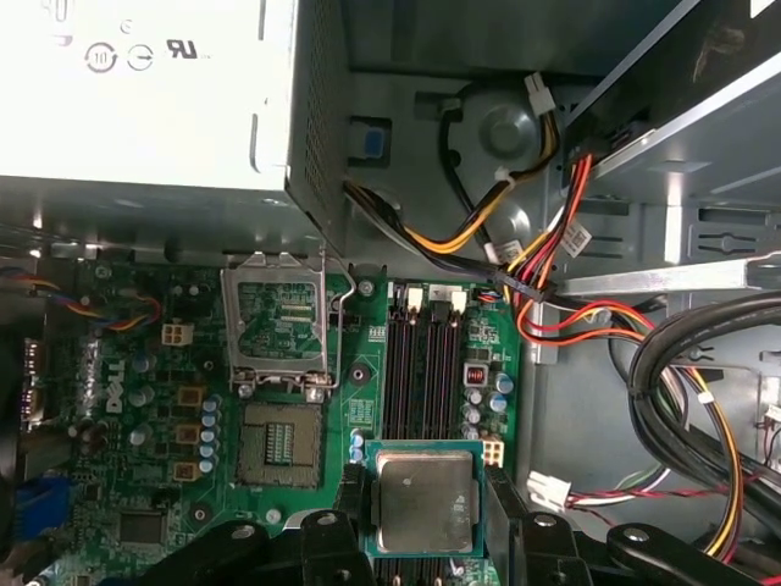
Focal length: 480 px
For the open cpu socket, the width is 3.9 centimetres.
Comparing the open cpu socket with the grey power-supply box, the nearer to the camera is the grey power-supply box.
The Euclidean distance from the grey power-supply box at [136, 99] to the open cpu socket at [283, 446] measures 18.1 centimetres.
